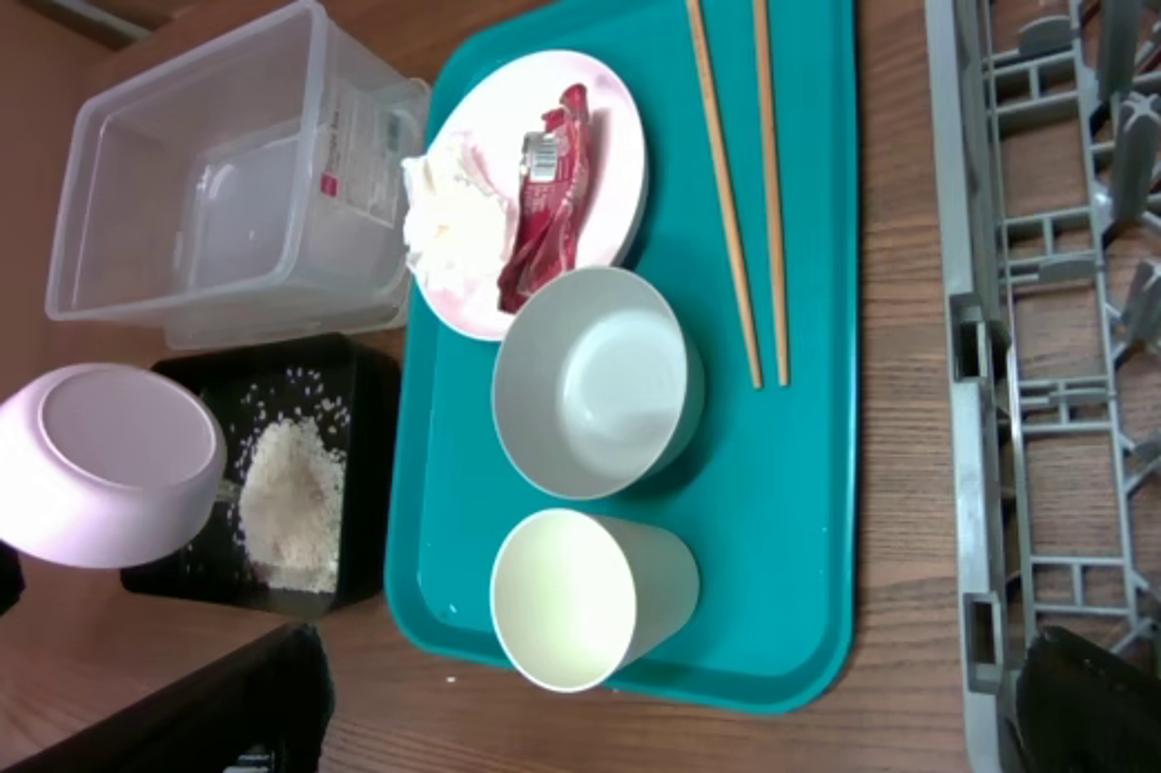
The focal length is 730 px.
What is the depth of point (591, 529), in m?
0.31
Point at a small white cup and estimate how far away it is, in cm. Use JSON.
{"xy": [596, 575], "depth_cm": 30.8}
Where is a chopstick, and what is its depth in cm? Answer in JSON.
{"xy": [738, 268], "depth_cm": 38.3}
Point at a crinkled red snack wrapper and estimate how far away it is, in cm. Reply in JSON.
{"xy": [555, 152], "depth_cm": 45.0}
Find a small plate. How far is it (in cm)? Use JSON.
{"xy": [502, 108], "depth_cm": 47.2}
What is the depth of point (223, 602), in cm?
54.3
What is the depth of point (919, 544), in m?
0.33
